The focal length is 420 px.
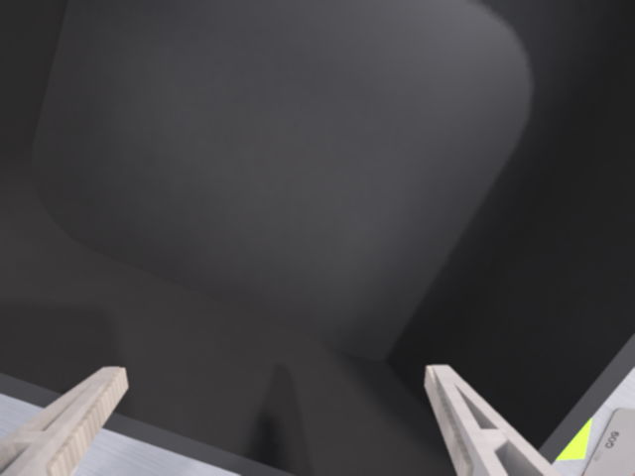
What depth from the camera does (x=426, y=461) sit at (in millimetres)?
140

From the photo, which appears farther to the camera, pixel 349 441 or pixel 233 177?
pixel 233 177

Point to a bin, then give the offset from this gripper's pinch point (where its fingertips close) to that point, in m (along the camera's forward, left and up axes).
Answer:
(318,219), offset (0.078, -0.010, 0.038)

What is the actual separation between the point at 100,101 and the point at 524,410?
6.96 inches

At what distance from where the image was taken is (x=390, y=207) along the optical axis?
169 millimetres

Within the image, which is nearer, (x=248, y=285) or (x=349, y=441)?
(x=349, y=441)

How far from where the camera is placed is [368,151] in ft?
0.530

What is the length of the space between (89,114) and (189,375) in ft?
0.333

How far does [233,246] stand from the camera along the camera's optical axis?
17.4cm

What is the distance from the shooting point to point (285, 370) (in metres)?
0.160

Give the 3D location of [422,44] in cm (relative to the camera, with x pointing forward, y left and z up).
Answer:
(14.9, -3.7, 6.9)

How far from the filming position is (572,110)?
0.157 meters

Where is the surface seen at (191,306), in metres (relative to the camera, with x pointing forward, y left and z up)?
(0.170, 0.050, -0.028)

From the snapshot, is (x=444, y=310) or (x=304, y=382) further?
(x=444, y=310)

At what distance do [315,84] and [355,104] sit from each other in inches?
0.65

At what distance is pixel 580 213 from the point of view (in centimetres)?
14.0

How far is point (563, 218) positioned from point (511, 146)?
3.4 centimetres

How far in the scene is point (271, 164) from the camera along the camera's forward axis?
163 millimetres
